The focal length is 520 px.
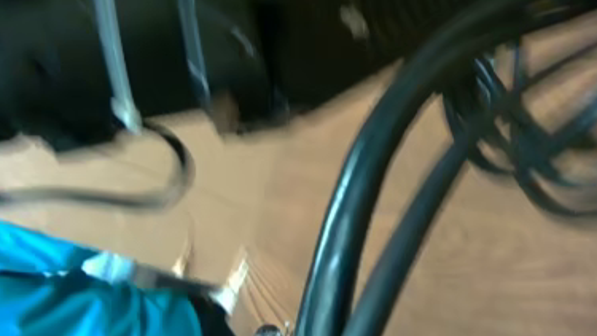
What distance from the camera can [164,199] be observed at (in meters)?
0.890

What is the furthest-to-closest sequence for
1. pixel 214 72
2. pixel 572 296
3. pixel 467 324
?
pixel 467 324
pixel 572 296
pixel 214 72

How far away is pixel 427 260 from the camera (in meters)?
0.490

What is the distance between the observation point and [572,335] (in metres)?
0.336

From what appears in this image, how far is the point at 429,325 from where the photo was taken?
1.505 ft

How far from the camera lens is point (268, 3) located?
0.117m

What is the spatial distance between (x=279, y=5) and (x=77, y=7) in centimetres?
4.7

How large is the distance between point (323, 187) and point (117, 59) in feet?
2.063

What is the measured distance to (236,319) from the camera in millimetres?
891

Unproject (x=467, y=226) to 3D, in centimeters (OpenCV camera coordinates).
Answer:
(15.1, 5.3, 45.8)

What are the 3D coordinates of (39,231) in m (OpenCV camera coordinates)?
(-0.409, 0.100, 0.823)

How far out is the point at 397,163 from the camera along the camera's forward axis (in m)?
0.596

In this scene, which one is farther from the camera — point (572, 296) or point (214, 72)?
point (572, 296)

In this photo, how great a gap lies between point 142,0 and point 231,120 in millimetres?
35

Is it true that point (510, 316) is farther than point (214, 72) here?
Yes

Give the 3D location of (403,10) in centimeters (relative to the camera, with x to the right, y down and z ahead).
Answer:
(3.0, -4.4, 14.4)

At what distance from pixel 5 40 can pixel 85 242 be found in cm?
79.3

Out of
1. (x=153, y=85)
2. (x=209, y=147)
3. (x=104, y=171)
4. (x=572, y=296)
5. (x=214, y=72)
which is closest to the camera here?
(x=214, y=72)

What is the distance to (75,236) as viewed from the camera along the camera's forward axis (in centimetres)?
84.1

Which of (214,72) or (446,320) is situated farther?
(446,320)

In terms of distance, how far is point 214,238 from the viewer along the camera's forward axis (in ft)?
3.043

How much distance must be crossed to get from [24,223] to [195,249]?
0.892ft

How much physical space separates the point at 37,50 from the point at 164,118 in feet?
0.114
